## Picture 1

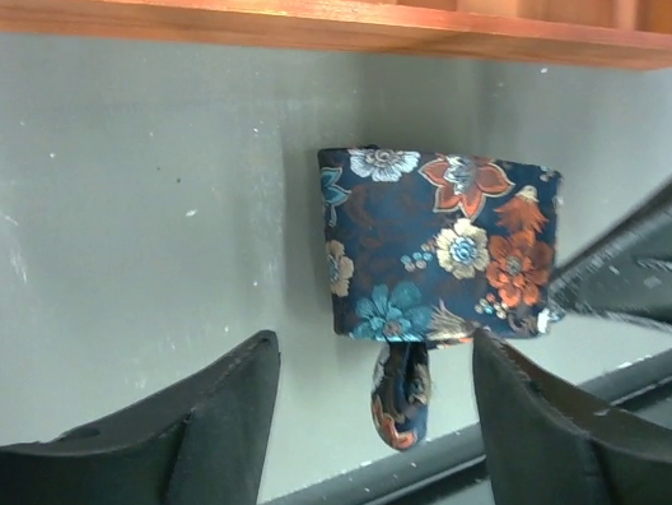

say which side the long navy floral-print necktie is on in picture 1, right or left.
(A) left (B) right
(B) right

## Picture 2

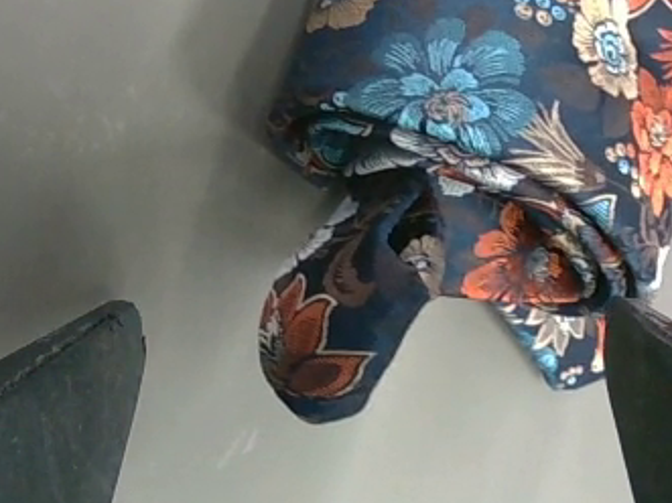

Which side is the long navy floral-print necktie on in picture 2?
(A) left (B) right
(B) right

